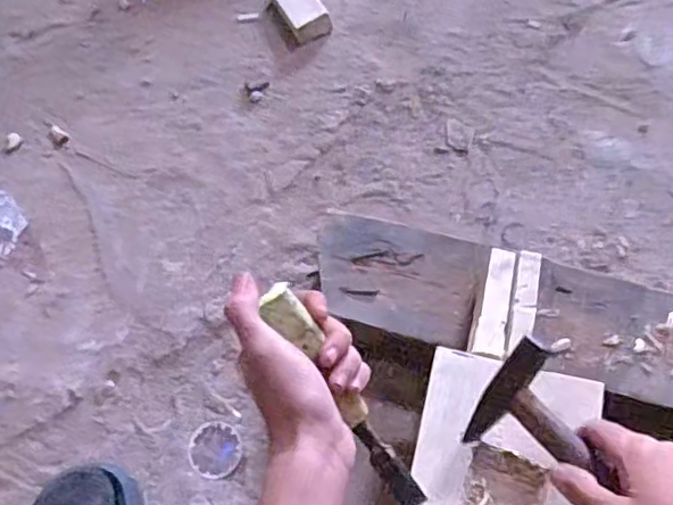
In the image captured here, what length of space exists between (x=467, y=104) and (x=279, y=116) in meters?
0.232

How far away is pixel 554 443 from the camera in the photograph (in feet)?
1.487

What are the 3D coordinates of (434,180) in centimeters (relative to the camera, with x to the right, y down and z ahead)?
(11.5, -8.4, 79.3)

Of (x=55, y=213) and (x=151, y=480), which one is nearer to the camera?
(x=151, y=480)

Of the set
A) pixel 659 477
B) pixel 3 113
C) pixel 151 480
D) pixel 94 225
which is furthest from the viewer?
pixel 3 113

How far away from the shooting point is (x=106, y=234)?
2.475 ft

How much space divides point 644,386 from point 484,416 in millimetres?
216

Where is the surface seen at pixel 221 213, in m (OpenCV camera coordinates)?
(-0.130, -0.044, 0.767)

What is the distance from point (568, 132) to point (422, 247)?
0.277m

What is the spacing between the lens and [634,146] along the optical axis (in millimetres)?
784

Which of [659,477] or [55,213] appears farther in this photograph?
[55,213]

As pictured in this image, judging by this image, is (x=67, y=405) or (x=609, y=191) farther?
(x=609, y=191)

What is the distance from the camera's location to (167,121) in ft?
2.708

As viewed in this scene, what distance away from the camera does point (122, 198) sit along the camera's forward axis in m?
0.769

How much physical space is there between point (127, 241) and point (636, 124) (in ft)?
1.964

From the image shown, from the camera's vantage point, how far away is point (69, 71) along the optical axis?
0.871m

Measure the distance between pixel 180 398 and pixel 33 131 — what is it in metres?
0.389

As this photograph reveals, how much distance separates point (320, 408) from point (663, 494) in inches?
7.76

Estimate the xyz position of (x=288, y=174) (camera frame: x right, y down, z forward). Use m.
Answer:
(-0.057, -0.091, 0.797)

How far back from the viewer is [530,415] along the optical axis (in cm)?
46.7

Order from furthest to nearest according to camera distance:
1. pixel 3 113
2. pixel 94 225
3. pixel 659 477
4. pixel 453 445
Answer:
pixel 3 113, pixel 94 225, pixel 453 445, pixel 659 477

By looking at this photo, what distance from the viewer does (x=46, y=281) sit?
2.431ft

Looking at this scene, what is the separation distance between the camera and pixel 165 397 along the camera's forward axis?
0.699 metres
